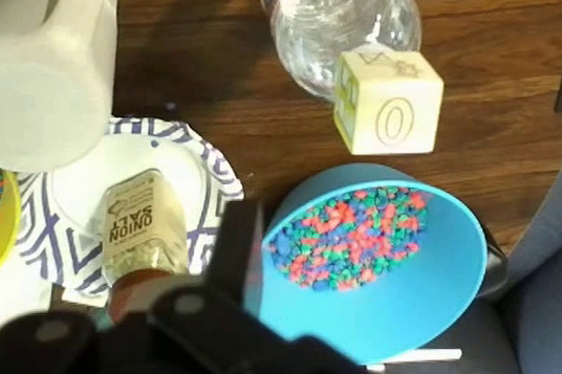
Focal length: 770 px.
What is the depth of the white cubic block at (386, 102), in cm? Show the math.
Actual size ≈ 3.9 cm
Edges: (380, 153), (394, 50)
Apparent size = √((394 − 380)² + (153 − 50)²) = 104 px
Distance from the camera = focal length × actual size ÷ apparent size = 770 × 3.9 ÷ 104 = 28.9 cm
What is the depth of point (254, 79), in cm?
51.4
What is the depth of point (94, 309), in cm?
57.1
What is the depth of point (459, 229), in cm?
57.2
